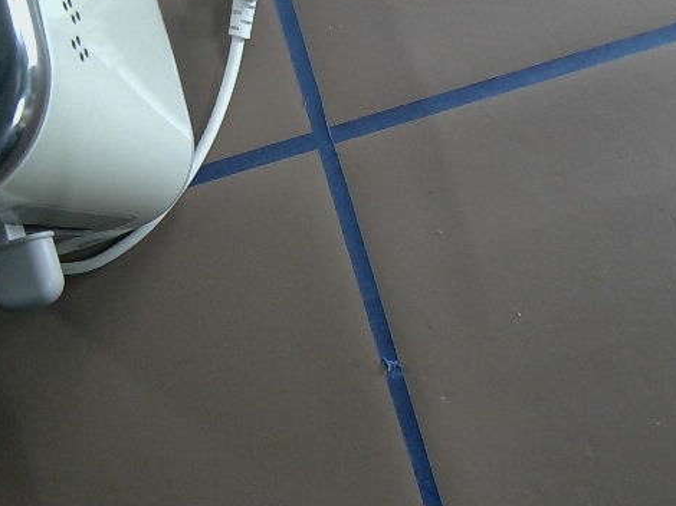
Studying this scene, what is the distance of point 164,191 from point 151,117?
0.047 meters

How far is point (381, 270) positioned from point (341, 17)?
14.3 cm

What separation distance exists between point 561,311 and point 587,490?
0.334 feet

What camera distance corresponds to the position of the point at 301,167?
1.241 feet

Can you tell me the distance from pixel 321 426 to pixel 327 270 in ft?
0.287

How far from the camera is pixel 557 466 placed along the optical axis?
0.367 m

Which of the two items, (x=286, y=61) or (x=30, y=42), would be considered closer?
(x=30, y=42)

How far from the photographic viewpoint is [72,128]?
231mm

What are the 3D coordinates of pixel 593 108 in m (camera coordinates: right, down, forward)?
(0.142, -0.081, 0.365)

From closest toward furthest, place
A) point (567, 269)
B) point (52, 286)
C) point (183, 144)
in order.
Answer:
point (52, 286) → point (183, 144) → point (567, 269)

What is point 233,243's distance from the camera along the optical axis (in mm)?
381

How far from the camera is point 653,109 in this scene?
36.2 cm

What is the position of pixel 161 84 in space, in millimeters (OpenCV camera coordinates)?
(-84, -81, 326)

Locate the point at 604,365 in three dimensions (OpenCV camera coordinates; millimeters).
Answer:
(149, 63, 364)

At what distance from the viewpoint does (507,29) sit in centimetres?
36.9

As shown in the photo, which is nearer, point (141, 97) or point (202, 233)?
point (141, 97)

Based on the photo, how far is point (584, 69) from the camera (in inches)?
14.39

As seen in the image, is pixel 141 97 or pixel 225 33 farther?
pixel 225 33

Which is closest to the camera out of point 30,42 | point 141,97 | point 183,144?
point 30,42

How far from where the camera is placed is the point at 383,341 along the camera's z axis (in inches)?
14.74

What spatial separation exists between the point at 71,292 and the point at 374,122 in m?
0.196

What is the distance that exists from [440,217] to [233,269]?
12.0 cm

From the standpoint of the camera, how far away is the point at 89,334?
1.272 feet
